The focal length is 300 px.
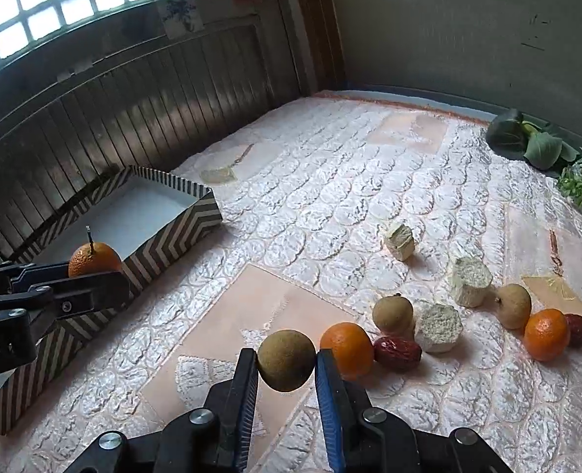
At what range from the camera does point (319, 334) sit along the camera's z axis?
18.0cm

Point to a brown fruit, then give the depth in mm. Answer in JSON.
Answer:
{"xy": [286, 359], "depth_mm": 110}

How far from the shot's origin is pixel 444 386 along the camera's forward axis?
139mm

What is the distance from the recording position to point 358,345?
14.3cm

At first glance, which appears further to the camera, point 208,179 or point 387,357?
point 208,179

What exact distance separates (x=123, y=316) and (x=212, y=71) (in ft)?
1.519

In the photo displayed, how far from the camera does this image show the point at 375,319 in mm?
170

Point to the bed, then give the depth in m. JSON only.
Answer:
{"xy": [327, 189], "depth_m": 0.303}

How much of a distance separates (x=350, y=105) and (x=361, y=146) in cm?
19.3

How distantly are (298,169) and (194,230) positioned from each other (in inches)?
5.83

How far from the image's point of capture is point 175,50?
0.419 m

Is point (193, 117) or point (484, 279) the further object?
point (193, 117)

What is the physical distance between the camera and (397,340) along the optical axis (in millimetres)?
152

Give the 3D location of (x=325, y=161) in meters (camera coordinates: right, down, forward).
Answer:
(0.042, -0.091, 0.357)

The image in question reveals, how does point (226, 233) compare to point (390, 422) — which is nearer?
point (390, 422)

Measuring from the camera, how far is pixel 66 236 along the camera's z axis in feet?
1.117

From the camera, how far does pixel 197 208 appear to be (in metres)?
0.263

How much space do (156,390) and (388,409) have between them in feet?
0.477

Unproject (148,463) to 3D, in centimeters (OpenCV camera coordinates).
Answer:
(-3.7, 5.7, 5.5)
